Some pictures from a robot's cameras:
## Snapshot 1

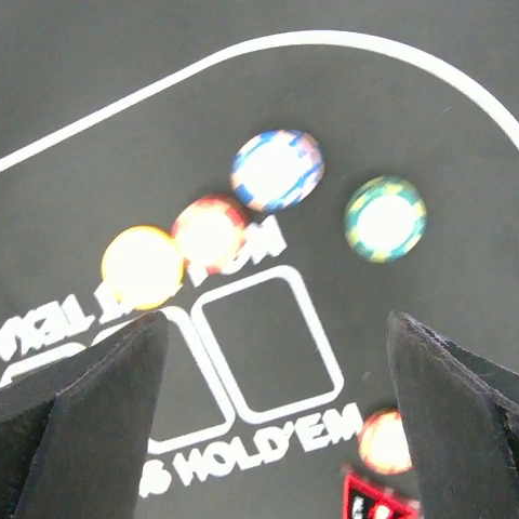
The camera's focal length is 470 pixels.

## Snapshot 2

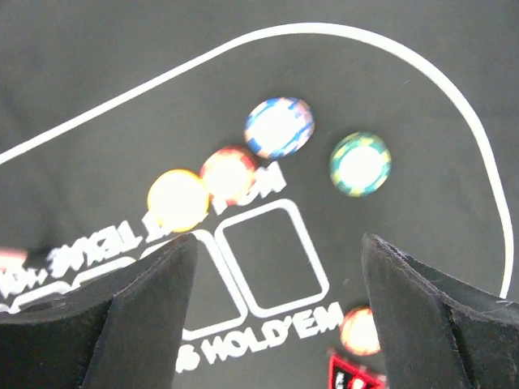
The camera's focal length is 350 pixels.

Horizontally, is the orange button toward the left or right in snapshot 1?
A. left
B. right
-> A
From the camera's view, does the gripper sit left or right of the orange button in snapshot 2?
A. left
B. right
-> B
